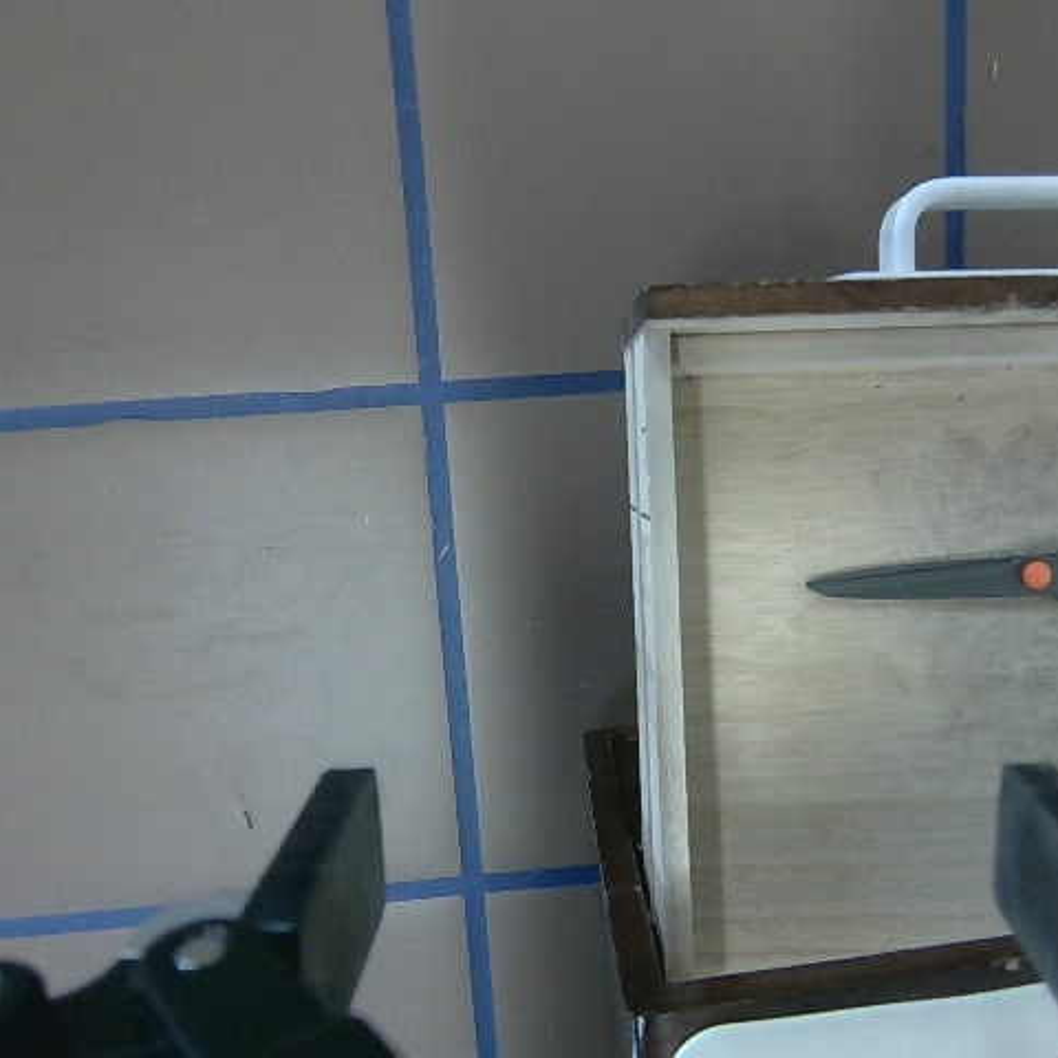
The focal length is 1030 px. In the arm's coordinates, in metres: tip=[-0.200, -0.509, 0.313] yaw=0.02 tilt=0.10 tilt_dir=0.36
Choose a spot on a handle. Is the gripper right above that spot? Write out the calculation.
Handle: pixel (957, 197)
Going straight down, the gripper lands at: (588, 493)
Error right in the image ≈ 0.110 m
Error up in the image ≈ 0.111 m
Image right, in the arm's axes = (cos(yaw), sin(yaw)) = (cos(0.02), sin(0.02)) = (1.000, 0.020)
Image up, in the arm's axes = (-sin(yaw), cos(yaw)) = (-0.020, 1.000)
Move = error right × image right + error up × image up = 0.110 × (1.000, 0.020) + 0.111 × (-0.020, 1.000) = (0.108, 0.113) m
Goal = tip + move = (-0.200, -0.509) + (0.108, 0.113) = (-0.092, -0.396) m
Distance to move = √(0.108² + 0.113²) = 0.156 m
Lined up (within 0.02 m)? 0.156 ≥ 0.02, so no
